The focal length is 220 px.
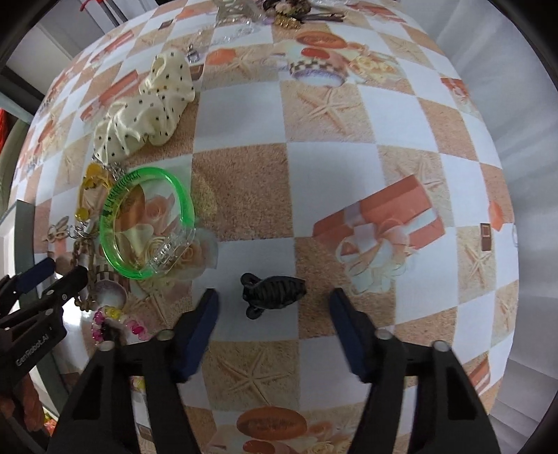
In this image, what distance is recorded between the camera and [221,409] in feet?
0.392

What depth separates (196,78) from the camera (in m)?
0.144

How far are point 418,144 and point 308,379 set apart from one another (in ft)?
0.638

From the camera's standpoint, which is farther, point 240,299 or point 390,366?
point 240,299

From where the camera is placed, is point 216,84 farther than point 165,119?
Yes

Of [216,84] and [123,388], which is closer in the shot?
[123,388]

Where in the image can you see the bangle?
(146,223)

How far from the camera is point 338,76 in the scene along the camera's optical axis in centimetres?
14.0

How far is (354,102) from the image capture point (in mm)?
137

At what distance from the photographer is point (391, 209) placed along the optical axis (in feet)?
0.423

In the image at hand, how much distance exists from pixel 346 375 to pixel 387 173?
144 millimetres

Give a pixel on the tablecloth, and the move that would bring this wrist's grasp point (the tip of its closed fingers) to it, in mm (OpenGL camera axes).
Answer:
(348,147), offset (51, 100, -4)

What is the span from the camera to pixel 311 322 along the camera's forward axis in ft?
0.408

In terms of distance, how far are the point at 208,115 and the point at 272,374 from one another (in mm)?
191

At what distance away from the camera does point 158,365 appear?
2.27 inches

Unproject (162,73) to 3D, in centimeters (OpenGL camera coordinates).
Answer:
(-7.5, 11.1, -9.8)

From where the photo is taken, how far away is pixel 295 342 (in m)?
0.123

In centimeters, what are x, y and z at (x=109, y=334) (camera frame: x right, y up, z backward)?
(-13.0, -7.5, -12.1)

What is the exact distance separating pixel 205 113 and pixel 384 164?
0.456ft
